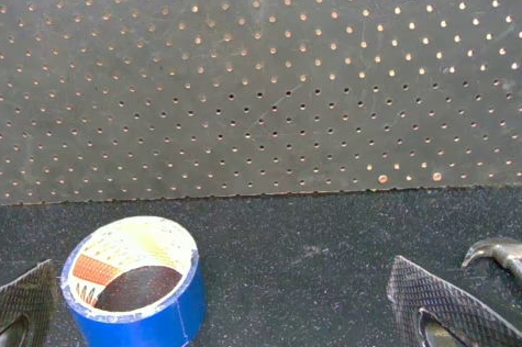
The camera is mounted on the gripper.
**If you slide a sheet of paper down over the printed photo from its top edge, which of the blue tape roll at [160, 325] or the hammer at [512, 252] gets hidden first?**
the hammer

**Someone directly behind the camera, looking where it looks, wants to face the hammer at [512, 252]. Should they turn right or left?**
right

**If the image is given a quarter turn counterclockwise, would the blue tape roll at [160, 325] end up below or above the hammer at [512, 252]?**
below

**Would turning the camera to the right make the blue tape roll at [160, 325] drift toward the edge of the frame?**
yes

